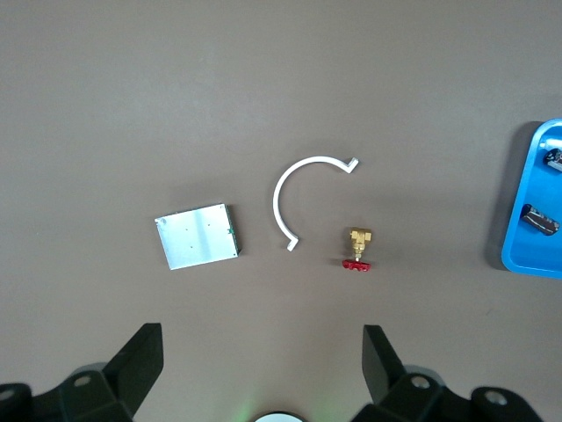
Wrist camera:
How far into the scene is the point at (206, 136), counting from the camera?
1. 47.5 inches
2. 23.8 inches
2.
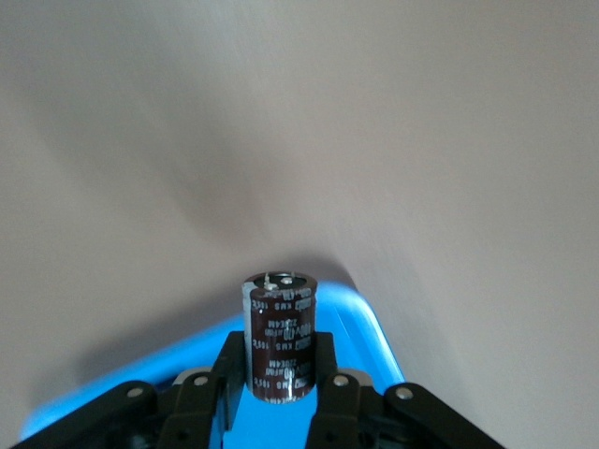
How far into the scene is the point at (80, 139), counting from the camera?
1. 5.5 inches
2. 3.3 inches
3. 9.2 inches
3.
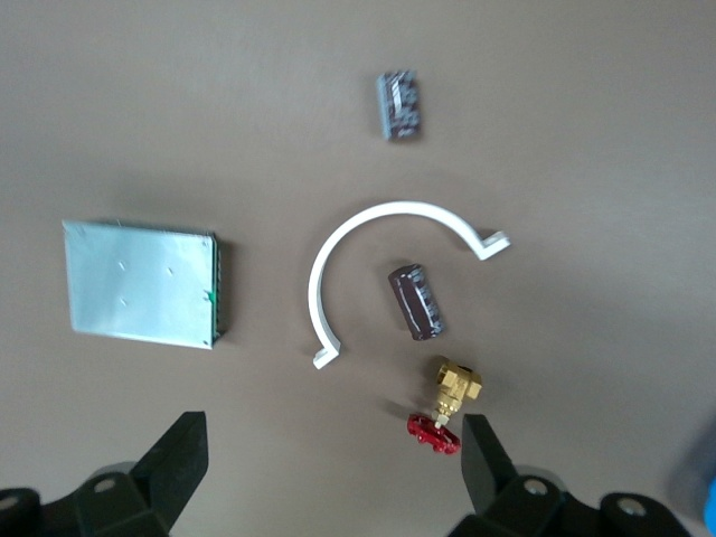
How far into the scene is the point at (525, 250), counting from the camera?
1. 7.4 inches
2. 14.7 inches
2.
